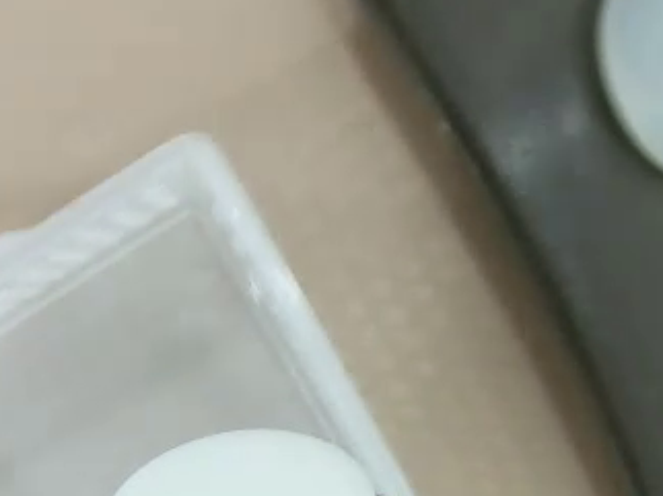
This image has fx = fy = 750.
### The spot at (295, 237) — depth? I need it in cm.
28.5

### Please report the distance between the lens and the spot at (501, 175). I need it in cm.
29.1

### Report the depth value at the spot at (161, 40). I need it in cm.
27.3

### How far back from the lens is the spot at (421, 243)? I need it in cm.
29.1

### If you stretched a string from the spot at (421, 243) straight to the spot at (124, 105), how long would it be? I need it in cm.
12.5

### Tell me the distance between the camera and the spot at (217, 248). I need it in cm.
27.9

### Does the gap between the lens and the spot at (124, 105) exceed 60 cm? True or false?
False.

